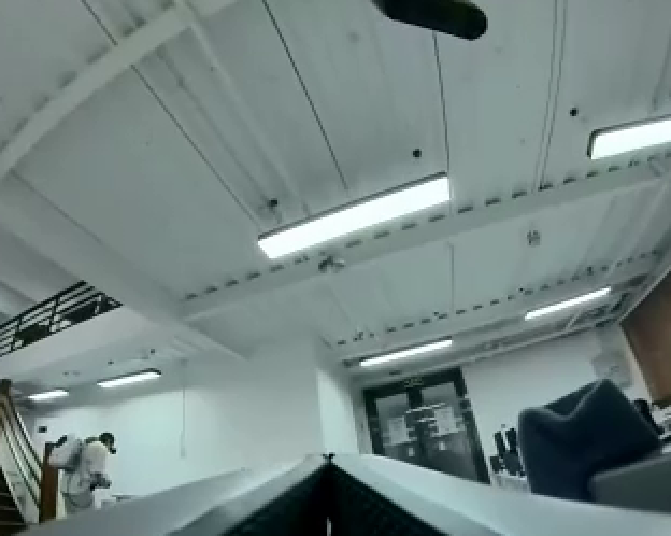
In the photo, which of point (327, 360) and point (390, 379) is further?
point (390, 379)

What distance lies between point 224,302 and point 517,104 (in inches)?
108.58

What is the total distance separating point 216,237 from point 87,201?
38.75 inches

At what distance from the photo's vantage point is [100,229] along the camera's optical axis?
214.5 centimetres

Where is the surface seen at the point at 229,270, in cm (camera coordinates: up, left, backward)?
(-1.2, 94.2, -278.7)

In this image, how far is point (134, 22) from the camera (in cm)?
118.9

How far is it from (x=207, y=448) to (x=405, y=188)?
3.646 metres

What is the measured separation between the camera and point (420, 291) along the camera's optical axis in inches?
141.70

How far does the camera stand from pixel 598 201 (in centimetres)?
263.9

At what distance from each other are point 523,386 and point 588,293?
1849 millimetres

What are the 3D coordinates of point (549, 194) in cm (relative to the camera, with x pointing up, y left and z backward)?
(62.7, -176.5, -241.4)

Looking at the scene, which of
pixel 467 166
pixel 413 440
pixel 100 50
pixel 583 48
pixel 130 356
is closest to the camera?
pixel 100 50

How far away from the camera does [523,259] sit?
332.8cm

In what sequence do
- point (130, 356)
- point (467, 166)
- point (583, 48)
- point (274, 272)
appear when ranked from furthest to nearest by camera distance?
point (130, 356), point (274, 272), point (467, 166), point (583, 48)

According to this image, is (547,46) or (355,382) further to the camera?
(355,382)

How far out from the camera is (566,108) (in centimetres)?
185.5

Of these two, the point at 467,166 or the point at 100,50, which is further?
the point at 467,166

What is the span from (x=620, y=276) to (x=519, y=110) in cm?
349.0

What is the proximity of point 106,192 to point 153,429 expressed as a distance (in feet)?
11.203

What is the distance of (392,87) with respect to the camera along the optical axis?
66.60 inches

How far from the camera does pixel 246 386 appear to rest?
3.735 metres

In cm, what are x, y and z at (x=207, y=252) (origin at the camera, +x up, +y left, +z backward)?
(13.3, 104.9, -255.5)

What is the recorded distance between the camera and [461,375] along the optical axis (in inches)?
193.04
